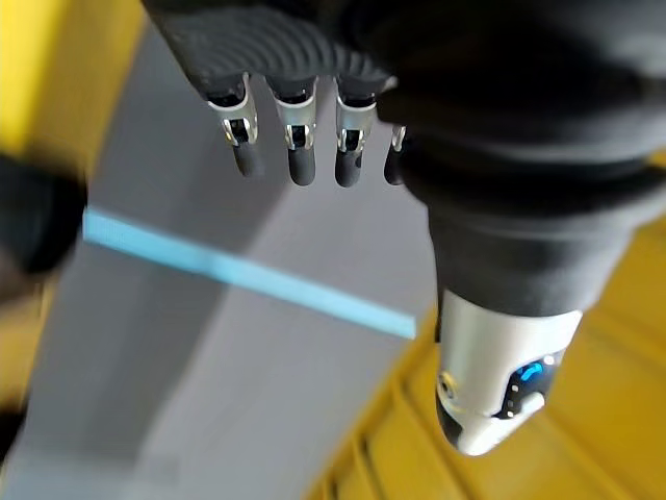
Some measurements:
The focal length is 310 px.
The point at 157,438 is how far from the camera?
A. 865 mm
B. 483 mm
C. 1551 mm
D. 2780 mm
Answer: A.
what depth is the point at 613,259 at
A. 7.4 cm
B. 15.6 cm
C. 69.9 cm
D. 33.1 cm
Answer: A.
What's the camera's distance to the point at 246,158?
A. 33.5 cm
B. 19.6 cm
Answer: B.
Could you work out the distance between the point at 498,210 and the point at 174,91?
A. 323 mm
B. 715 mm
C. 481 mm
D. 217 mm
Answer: B.
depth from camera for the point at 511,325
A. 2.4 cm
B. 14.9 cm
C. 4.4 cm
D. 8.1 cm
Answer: D.
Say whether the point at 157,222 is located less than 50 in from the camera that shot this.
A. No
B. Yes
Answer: B.
